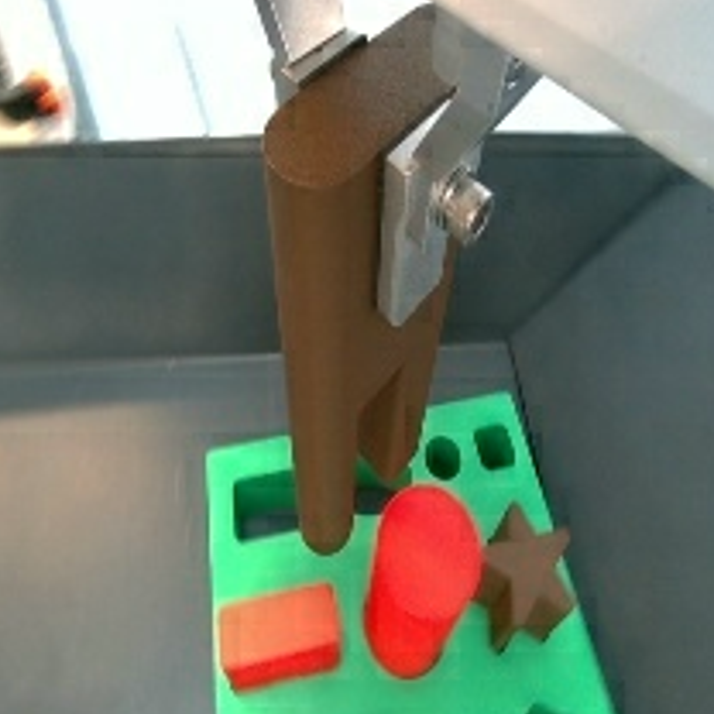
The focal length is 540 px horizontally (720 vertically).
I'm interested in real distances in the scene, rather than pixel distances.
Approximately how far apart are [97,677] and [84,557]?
0.067 m

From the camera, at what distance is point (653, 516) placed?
36.6 cm

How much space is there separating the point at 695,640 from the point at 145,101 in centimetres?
49.3

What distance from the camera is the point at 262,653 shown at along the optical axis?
10.89 inches

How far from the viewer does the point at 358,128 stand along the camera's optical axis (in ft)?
0.406

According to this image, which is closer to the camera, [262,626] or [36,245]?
[262,626]

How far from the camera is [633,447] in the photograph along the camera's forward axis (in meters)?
0.387

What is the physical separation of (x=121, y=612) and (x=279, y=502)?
0.411 ft

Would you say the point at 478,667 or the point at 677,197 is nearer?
the point at 478,667

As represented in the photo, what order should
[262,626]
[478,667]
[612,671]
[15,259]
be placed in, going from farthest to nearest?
[15,259], [612,671], [478,667], [262,626]

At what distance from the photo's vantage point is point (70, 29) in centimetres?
39.0

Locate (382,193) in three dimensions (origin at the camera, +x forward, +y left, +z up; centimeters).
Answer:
(12.8, -0.6, 2.9)

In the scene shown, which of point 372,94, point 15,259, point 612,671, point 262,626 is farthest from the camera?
point 15,259

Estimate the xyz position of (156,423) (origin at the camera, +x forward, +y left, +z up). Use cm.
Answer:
(44.1, 16.8, -4.2)

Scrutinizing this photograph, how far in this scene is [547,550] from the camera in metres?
0.310

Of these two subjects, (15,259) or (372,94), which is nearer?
(372,94)

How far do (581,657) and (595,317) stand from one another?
200mm

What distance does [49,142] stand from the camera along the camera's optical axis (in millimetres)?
370

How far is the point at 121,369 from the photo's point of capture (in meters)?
0.462

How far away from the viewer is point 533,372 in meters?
0.465

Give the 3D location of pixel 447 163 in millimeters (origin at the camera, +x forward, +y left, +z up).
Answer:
(119, -20, 32)

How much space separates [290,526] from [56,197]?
0.831ft
